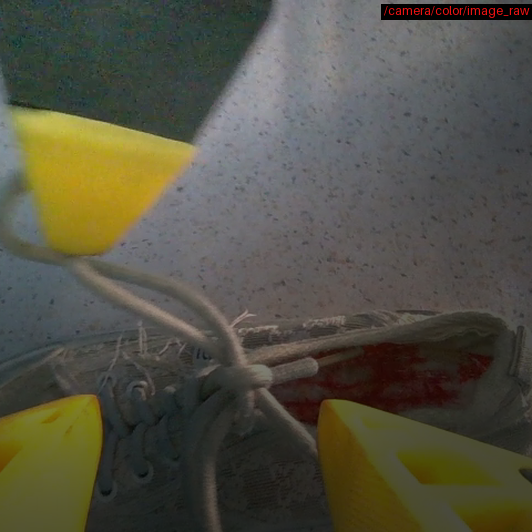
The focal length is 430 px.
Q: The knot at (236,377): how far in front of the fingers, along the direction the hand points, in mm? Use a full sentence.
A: The knot at (236,377) lies ahead of the gripper tips, along the gripper axis, by 34 millimetres.
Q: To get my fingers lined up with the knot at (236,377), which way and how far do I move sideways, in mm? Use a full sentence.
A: The off-center distance of the knot at (236,377) from the gripper centerline is 8 millimetres right.
